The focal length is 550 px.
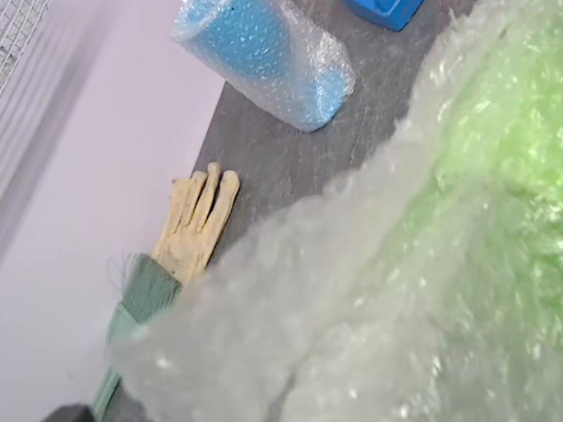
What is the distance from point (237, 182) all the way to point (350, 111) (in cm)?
16.7

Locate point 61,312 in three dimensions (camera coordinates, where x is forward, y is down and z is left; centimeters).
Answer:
(73.4, 10.8, 26.0)

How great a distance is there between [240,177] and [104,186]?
199 millimetres

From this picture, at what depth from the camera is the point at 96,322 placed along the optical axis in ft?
2.50

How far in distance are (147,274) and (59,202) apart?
13.7 centimetres

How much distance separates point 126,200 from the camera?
2.549 ft

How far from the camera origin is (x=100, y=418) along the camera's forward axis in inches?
27.63

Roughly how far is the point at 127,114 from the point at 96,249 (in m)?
0.17

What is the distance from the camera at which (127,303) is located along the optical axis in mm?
732

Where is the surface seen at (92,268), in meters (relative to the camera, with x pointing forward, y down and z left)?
(0.754, 0.062, 0.233)

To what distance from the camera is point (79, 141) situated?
737mm

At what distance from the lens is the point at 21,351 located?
71.1 centimetres

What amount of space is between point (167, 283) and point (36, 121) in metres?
0.24

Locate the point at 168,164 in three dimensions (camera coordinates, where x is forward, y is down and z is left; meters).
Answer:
(0.811, -0.066, 0.156)

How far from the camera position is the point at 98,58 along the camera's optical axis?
29.35 inches

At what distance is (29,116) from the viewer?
2.301ft

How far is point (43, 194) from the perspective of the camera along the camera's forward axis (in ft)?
2.34
